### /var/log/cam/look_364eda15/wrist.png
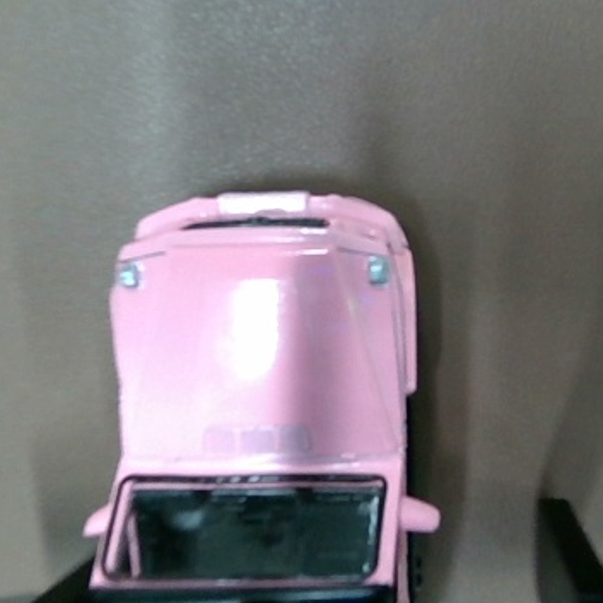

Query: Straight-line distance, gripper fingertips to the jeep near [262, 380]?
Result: 7.1 cm in a straight line.
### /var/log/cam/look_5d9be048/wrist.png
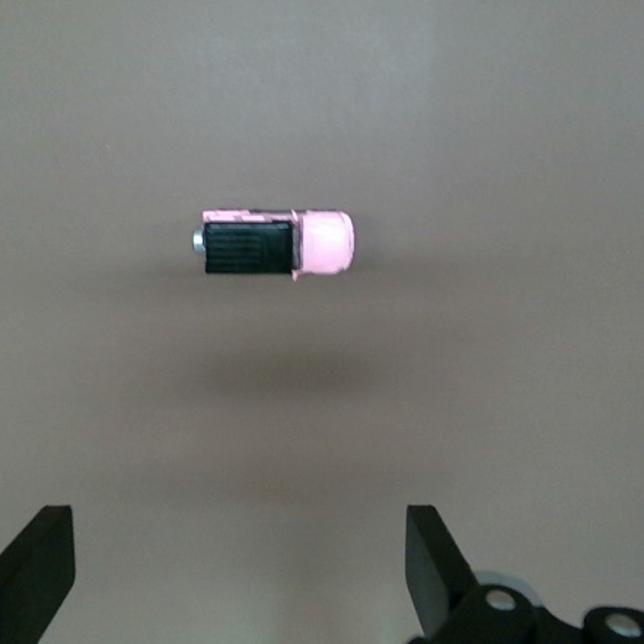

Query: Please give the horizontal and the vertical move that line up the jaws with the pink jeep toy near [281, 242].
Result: 1.4 cm right and 8.3 cm up to line up with the pink jeep toy near [281, 242].
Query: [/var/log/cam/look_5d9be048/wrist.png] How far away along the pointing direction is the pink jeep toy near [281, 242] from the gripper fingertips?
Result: 29.6 cm.
